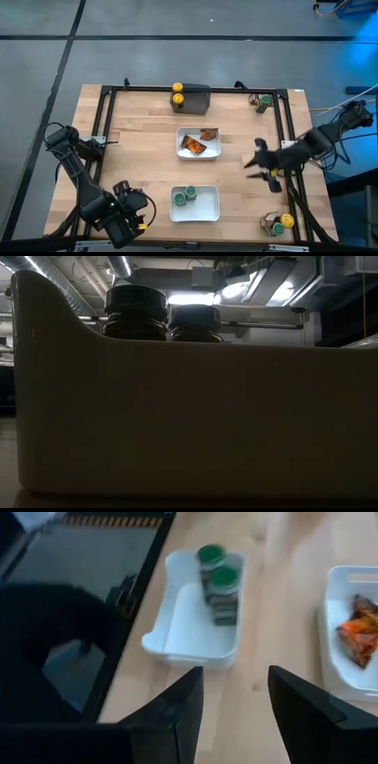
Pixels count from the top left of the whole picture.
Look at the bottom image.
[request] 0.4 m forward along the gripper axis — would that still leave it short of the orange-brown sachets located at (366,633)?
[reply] no
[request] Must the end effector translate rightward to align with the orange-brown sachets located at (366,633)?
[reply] yes
